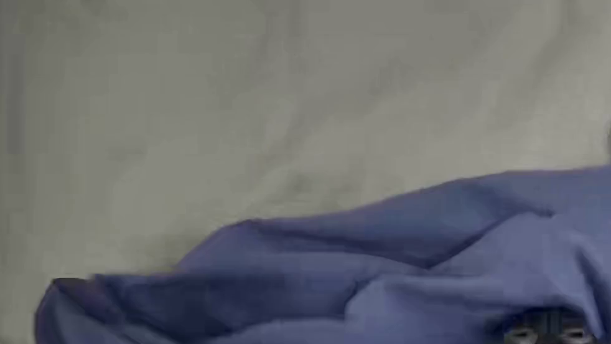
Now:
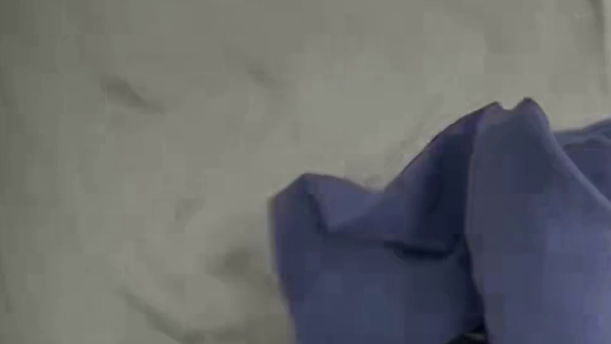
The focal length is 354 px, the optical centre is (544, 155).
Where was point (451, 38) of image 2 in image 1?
out of view
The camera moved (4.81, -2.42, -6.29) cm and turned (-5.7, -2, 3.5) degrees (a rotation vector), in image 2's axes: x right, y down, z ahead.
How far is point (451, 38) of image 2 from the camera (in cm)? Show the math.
In image 1: out of view, so can't triangulate
Depth ≈ 22.6 cm
